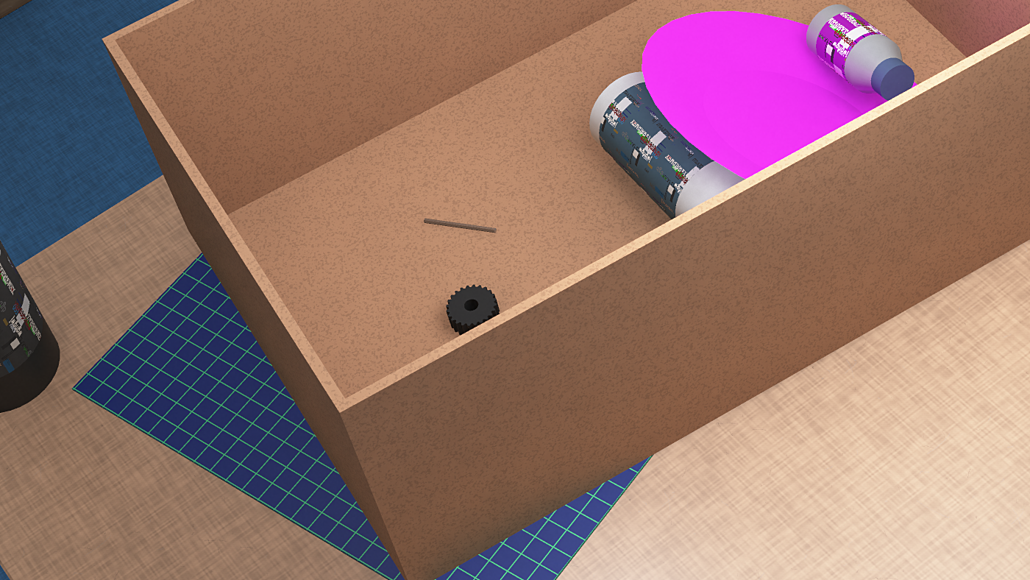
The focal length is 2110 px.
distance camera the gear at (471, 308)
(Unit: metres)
1.59m
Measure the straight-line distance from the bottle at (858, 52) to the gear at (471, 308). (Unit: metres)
0.35m
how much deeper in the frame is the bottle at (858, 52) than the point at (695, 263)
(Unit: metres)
0.22m
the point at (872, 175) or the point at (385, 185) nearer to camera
the point at (872, 175)
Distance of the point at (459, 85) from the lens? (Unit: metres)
1.73m
